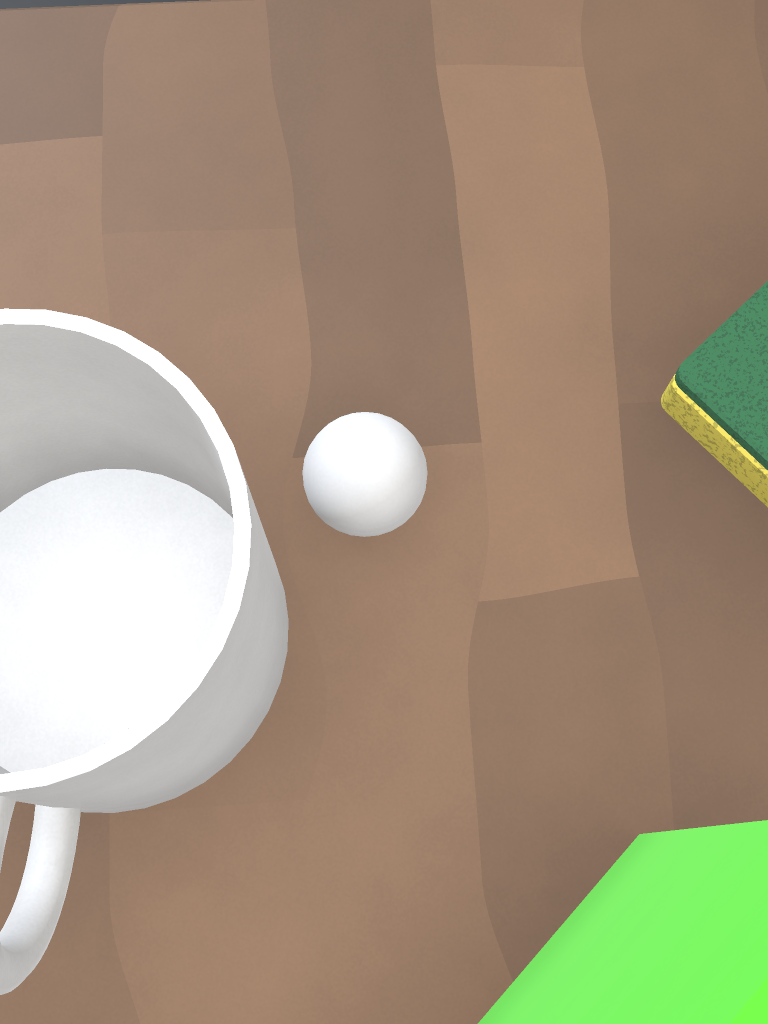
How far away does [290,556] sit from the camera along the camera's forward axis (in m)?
0.340

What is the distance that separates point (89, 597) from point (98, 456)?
0.113 feet

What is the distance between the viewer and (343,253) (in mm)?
360

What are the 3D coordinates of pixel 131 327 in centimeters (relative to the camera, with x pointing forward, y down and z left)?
(35.4, -4.8, 6.5)

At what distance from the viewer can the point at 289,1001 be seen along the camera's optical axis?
12.35 inches

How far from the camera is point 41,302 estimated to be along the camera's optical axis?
356mm

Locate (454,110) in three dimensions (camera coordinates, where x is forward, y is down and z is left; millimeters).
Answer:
(370, -108, -19)

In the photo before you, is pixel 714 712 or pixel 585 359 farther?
pixel 585 359

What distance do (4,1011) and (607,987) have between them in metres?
0.157

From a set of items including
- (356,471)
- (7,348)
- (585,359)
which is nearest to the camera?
(7,348)

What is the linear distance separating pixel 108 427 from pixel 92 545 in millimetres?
40

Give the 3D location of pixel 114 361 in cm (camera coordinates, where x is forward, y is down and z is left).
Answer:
(25.9, -2.8, 5.1)

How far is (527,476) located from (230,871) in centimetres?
12.0

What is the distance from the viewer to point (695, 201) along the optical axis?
1.192 ft

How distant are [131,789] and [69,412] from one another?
8.2 centimetres

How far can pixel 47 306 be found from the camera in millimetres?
356

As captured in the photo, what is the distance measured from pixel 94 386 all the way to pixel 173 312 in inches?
3.16

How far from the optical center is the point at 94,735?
32.5 cm

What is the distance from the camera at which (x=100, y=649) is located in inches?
12.98

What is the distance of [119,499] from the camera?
339mm

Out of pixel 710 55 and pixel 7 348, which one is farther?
pixel 710 55

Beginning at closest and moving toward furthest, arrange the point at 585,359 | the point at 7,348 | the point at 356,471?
the point at 7,348, the point at 356,471, the point at 585,359
